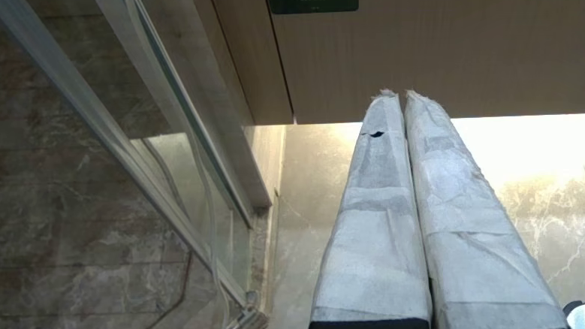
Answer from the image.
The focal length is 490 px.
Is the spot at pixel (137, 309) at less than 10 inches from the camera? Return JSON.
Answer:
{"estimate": false}
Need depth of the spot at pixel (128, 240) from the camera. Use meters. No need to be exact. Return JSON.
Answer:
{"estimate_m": 0.91}
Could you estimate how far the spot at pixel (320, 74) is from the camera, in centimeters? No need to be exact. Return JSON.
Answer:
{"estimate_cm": 66}
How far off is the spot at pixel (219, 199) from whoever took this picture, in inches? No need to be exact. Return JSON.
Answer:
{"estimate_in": 27}
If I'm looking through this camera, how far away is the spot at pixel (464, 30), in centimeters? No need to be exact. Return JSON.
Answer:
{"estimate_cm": 57}
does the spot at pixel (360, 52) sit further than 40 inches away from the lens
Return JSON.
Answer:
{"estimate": false}
